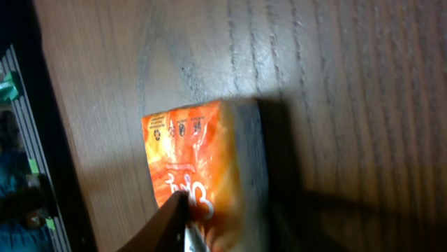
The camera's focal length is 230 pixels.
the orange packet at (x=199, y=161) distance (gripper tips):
3.2 centimeters.
